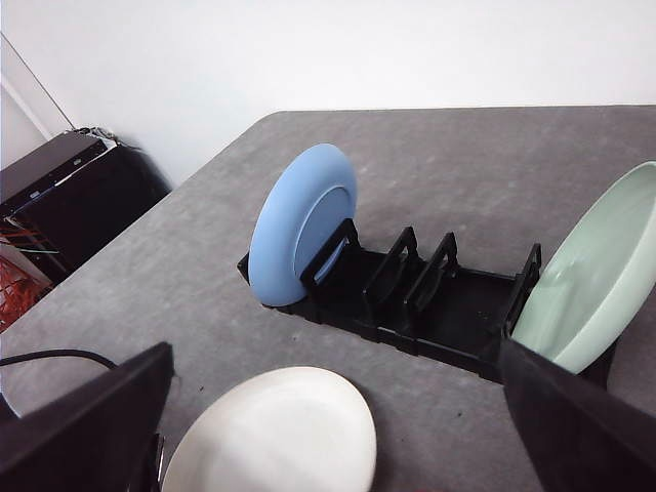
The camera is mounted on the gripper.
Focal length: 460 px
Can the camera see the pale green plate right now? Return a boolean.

true

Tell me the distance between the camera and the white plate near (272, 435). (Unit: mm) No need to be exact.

467

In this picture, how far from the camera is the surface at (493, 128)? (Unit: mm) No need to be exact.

742

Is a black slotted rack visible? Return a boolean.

true

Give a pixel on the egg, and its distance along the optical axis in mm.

can't see any egg

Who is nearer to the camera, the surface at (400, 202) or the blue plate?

blue plate

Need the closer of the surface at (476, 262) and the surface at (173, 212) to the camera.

surface at (476, 262)

